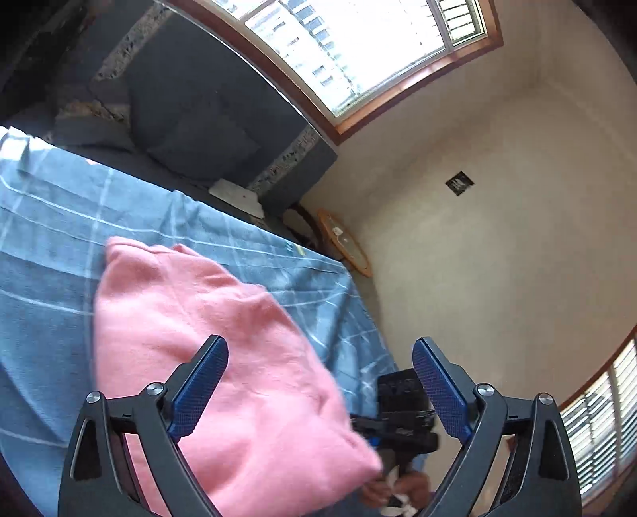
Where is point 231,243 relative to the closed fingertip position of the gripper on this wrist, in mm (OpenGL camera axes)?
(-166, 84, -311)

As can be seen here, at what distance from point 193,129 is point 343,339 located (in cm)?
98.2

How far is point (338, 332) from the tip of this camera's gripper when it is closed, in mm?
474

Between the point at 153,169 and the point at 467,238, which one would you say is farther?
the point at 467,238

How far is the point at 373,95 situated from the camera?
4.446 ft

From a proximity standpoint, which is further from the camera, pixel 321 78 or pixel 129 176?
pixel 321 78

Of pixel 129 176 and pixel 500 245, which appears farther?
pixel 500 245

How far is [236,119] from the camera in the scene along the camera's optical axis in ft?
2.975

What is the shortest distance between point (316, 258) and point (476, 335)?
1401 millimetres

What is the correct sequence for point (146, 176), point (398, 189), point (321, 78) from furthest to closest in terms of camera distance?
point (398, 189) → point (321, 78) → point (146, 176)

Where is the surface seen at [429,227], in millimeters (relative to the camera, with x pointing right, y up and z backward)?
(849, 324, -1736)

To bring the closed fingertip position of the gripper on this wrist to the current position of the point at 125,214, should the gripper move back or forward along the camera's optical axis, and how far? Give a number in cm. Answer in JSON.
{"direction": "forward", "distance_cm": 13.1}

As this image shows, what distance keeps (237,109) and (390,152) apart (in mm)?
1232

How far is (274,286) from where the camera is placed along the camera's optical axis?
481mm

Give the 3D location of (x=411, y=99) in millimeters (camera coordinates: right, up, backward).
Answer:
(640, 1184, -1315)

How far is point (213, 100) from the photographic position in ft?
2.561

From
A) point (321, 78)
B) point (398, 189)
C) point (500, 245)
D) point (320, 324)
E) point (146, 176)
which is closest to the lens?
point (320, 324)

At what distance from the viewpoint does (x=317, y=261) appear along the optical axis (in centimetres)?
73.8

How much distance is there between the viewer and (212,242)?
39.7cm

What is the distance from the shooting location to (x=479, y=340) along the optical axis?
55.49 inches

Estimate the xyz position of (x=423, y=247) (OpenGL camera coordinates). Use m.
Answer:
(0.787, 0.163, -1.739)

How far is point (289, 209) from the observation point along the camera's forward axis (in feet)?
4.912

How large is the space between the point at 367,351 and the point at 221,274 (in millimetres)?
512

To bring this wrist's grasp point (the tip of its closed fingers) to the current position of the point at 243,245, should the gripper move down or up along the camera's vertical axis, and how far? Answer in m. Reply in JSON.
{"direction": "up", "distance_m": 0.083}

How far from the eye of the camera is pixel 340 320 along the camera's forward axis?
0.642 metres

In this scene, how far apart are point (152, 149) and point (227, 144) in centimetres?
34.3

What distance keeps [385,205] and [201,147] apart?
4.951 ft
